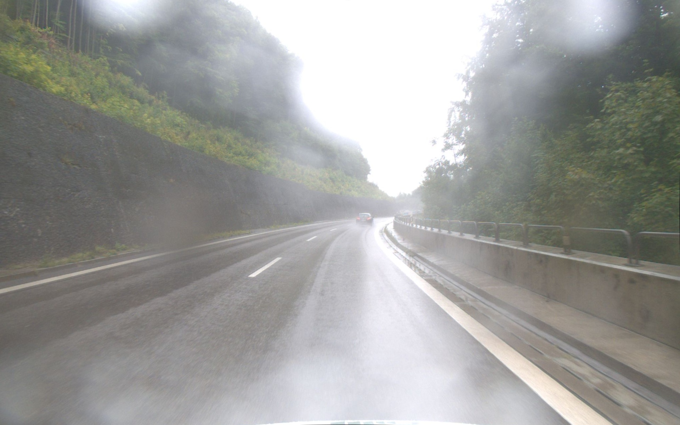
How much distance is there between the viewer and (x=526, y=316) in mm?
8390

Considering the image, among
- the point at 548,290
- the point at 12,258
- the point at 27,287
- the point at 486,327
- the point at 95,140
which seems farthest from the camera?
the point at 95,140

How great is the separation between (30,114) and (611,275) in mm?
15865

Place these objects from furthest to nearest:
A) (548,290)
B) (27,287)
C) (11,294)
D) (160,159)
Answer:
(160,159) → (27,287) → (11,294) → (548,290)

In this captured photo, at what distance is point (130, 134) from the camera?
24.8 m

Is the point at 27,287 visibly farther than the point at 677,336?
Yes

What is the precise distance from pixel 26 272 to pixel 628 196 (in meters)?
16.5

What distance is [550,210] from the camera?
1928 cm

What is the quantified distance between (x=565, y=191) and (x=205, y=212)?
2050 cm

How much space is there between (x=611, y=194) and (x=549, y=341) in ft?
38.5

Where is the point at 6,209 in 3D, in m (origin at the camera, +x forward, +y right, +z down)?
(13.84, -8.21, 0.00)

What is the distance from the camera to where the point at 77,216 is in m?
17.1

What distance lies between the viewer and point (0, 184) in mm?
13766

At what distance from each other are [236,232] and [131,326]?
27.9m

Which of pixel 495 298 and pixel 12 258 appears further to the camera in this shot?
pixel 12 258

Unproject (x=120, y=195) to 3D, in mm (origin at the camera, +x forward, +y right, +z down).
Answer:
(21207, -8337, -485)

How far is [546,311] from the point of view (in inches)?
317

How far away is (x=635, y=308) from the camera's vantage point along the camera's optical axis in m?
6.69

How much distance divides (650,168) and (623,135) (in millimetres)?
1521

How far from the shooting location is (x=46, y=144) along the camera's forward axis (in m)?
17.0

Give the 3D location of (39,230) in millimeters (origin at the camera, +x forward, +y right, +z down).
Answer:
(14968, -8024, 540)

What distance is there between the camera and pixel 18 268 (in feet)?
44.0

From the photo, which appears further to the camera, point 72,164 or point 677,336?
point 72,164
